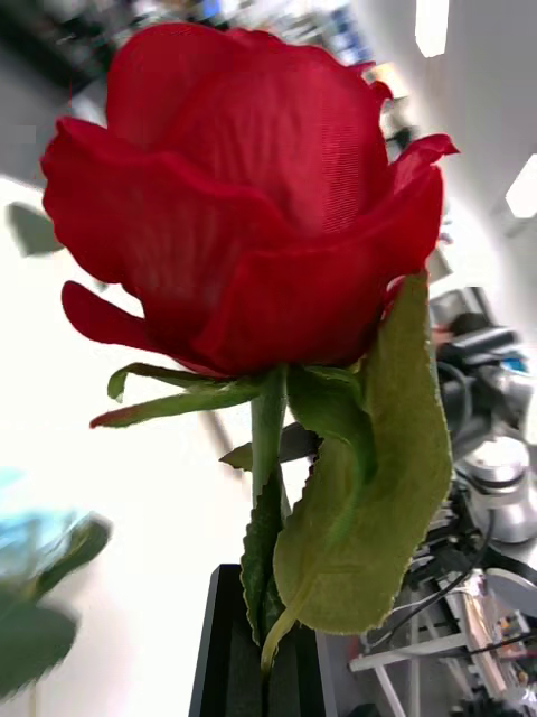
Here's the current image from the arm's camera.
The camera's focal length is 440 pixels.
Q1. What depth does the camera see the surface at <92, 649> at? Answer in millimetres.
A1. It's about 375 mm away.

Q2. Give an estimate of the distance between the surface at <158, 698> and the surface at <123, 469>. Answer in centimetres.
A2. Roughly 22.4 cm.

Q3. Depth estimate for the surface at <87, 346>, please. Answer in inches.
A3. 21.7 in, roughly.

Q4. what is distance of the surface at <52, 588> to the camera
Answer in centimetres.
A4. The surface at <52, 588> sits about 35.3 cm away.

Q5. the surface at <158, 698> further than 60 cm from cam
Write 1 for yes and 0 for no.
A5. 0

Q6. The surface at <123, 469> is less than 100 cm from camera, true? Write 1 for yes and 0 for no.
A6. 1

